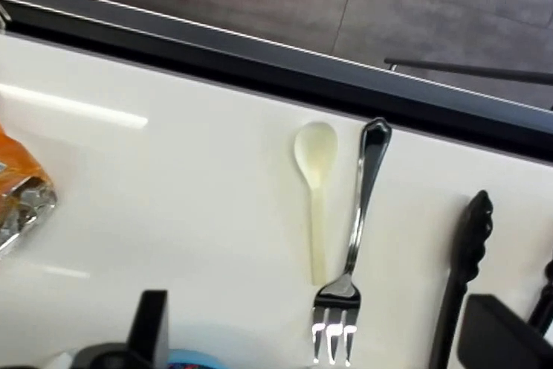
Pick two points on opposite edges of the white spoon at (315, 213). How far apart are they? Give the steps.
Physical size ~ 14.3 cm
Edge pixels: (315, 122), (315, 285)
Size in pixels = 285 - 122 = 163 px
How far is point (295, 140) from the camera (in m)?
0.437
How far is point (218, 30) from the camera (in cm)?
44.5
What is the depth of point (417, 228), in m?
0.473
